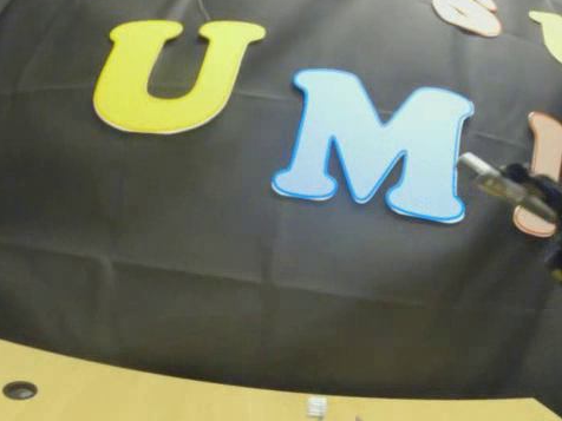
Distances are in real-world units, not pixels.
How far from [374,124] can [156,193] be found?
48.6 centimetres

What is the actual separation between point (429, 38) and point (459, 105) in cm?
23.6

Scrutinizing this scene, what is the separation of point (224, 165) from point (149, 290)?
321mm

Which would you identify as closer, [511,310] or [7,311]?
[7,311]

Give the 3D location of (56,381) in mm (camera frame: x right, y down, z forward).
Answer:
(-402, 308, 507)

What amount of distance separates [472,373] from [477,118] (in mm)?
715

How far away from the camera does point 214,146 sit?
2.496 ft

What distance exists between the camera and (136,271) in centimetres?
71.0

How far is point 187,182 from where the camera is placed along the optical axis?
0.745 metres

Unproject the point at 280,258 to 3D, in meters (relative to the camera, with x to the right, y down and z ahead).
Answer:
(-0.001, 0.108, 0.741)

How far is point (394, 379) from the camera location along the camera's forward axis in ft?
2.392

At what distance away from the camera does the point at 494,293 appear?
2.552ft

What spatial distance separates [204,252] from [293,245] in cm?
17.6

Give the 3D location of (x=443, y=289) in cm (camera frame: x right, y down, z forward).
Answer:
(36.1, 18.6, 76.5)

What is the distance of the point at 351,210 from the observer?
76.7 cm

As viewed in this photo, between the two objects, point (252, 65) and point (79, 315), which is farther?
point (252, 65)

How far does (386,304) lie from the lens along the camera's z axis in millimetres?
748

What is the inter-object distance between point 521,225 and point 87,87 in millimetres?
1077

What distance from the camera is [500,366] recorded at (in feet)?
2.494

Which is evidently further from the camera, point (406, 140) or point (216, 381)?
point (406, 140)

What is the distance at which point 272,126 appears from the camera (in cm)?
77.8
